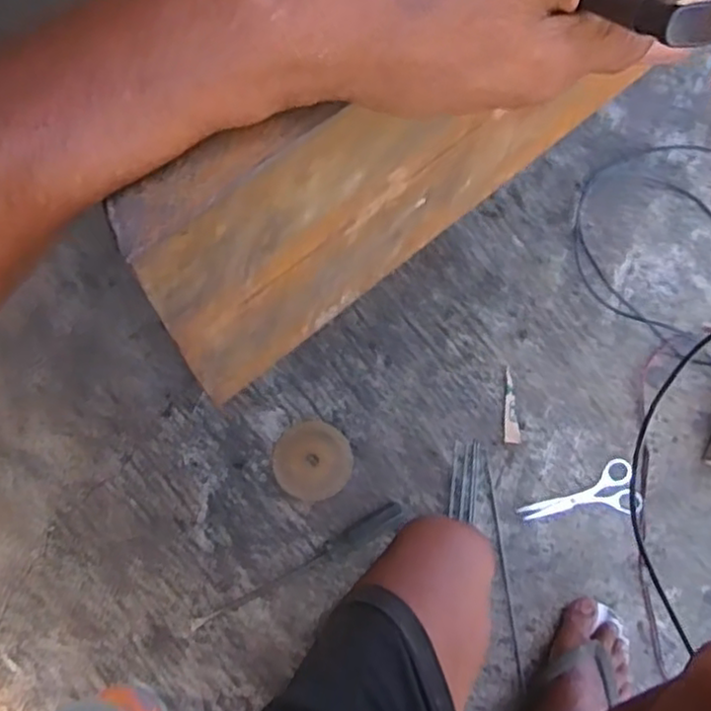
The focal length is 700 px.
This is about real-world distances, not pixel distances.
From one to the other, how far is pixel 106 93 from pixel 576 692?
0.786m

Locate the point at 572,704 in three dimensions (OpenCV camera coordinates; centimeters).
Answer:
(23.4, 37.7, 75.5)

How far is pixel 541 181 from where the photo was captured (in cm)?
101.0

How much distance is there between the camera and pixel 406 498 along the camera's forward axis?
87.6cm

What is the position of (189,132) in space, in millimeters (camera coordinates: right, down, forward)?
(-47, -63, 198)

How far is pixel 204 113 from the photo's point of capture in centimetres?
19.5

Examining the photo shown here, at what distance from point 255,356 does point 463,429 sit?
24.14 inches

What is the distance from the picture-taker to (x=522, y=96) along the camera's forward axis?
20.3 centimetres

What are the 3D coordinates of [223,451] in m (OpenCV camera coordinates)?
(-0.167, 0.122, 0.885)

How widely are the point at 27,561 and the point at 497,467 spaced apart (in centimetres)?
58.7

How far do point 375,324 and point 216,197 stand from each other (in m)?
0.741

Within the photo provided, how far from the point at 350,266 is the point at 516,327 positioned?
665 mm

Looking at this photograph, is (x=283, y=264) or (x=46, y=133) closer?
(x=46, y=133)

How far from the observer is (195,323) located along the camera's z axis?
0.867 ft

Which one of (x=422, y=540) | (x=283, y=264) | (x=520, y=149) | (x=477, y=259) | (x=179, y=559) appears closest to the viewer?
(x=283, y=264)

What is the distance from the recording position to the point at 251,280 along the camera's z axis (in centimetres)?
26.9

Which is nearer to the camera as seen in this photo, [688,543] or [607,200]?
[688,543]

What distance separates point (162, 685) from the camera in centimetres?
80.8

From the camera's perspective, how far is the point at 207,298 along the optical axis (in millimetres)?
255

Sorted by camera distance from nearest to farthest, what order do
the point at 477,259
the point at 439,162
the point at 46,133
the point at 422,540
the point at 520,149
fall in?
the point at 46,133 → the point at 439,162 → the point at 520,149 → the point at 422,540 → the point at 477,259

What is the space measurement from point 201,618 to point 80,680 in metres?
0.149

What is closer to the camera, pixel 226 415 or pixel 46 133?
pixel 46 133

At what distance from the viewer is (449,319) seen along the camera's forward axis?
95.4cm
